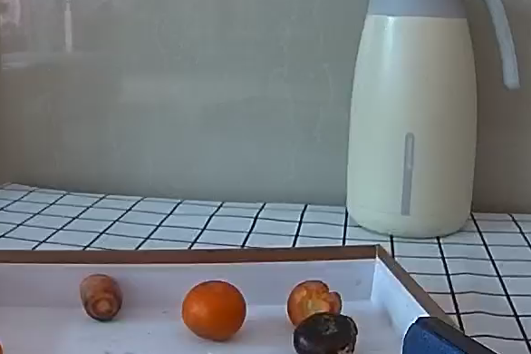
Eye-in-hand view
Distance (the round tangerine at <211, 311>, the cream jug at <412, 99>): 12.3in
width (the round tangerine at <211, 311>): 1.7in
